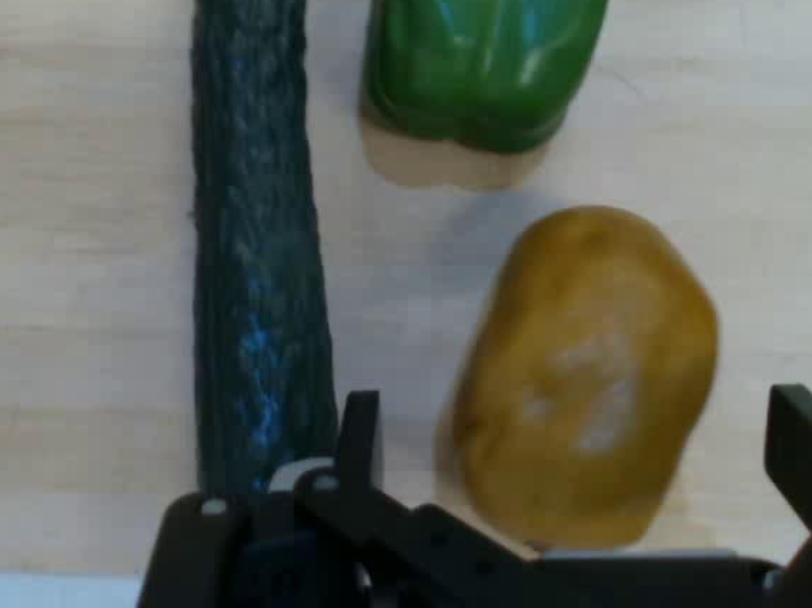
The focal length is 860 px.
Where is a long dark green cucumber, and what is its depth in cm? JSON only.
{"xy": [256, 209], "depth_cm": 23.9}
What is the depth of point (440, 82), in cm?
23.2
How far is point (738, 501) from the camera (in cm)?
25.3
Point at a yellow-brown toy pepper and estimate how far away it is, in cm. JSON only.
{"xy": [587, 374], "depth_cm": 20.5}
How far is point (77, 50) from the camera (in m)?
0.292
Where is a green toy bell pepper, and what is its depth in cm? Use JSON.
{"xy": [490, 30], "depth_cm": 22.9}
